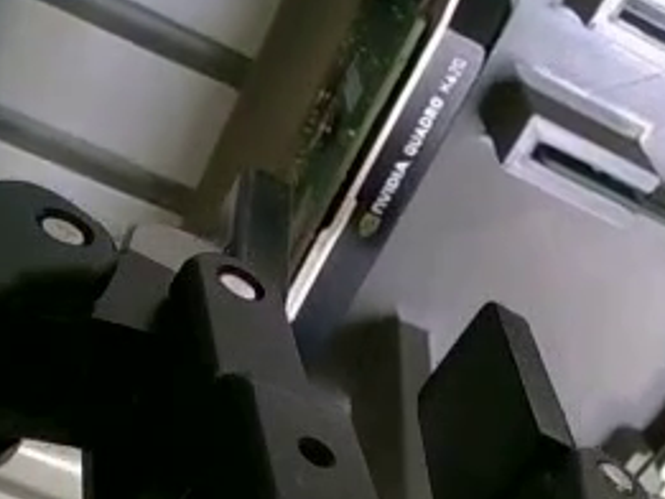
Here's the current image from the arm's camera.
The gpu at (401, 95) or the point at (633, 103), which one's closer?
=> the gpu at (401, 95)
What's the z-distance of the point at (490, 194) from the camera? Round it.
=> 26 centimeters
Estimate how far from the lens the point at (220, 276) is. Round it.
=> 12 centimeters
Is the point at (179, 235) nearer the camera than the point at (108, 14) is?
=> yes
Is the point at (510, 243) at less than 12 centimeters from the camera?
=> no
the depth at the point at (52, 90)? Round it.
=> 26 centimeters
